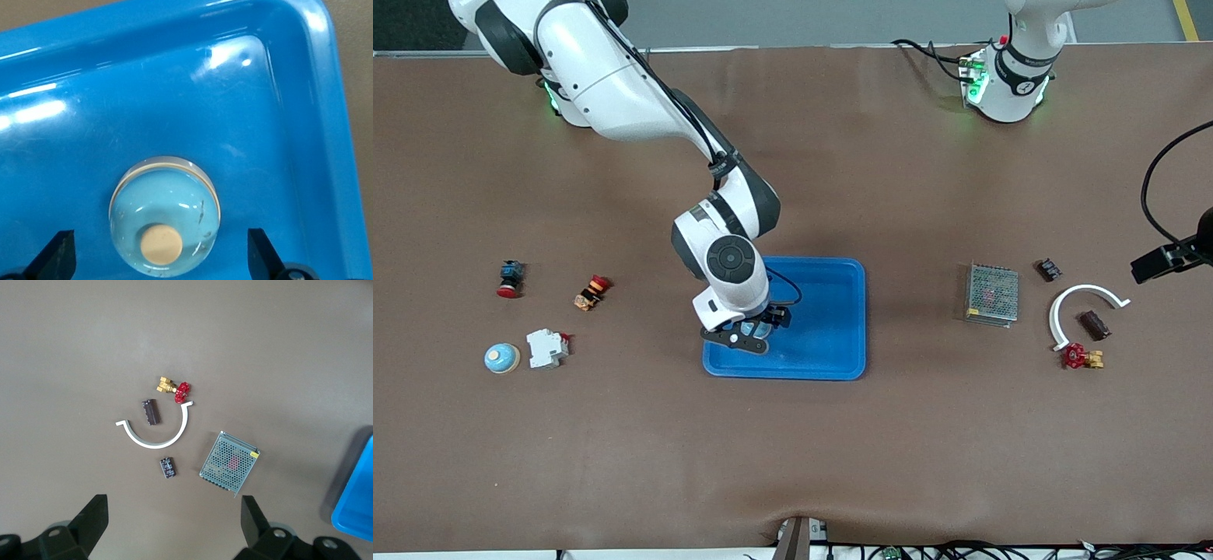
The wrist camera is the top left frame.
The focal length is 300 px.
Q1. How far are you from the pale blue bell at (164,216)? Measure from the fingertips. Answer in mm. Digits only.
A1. 27

